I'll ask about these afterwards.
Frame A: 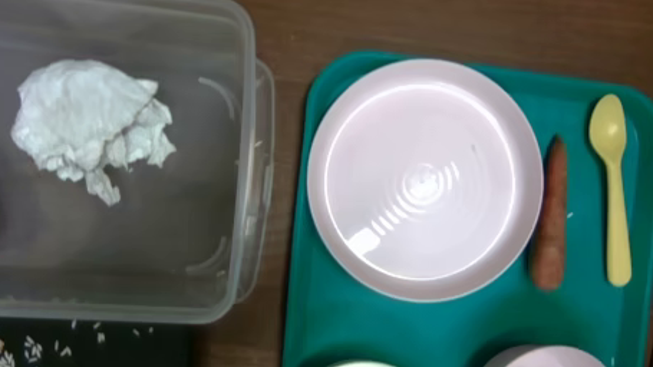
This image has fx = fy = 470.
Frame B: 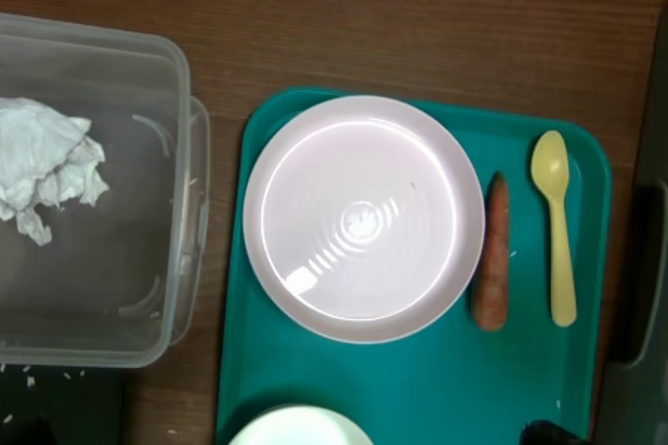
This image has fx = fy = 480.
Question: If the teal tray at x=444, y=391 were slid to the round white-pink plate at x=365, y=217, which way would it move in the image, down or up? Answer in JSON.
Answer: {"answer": "up"}

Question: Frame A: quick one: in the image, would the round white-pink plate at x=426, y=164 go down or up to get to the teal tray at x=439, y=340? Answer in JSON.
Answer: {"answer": "down"}

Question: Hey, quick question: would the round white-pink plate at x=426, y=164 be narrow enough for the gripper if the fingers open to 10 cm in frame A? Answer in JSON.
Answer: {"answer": false}

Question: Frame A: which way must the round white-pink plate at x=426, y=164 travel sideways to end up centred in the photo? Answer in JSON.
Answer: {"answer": "left"}

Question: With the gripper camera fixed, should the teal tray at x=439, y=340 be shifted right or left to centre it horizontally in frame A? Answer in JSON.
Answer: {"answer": "left"}

